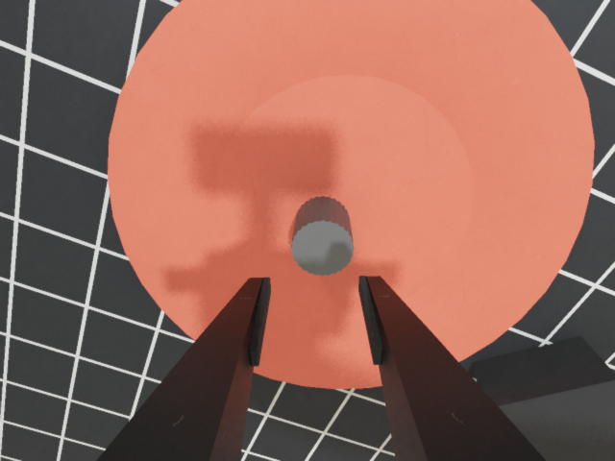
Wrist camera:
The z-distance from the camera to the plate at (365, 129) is eighteen centimetres.
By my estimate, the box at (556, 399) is twenty-one centimetres from the camera.
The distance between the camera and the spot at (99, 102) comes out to eighteen centimetres.
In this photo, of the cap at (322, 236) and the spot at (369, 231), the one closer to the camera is the cap at (322, 236).
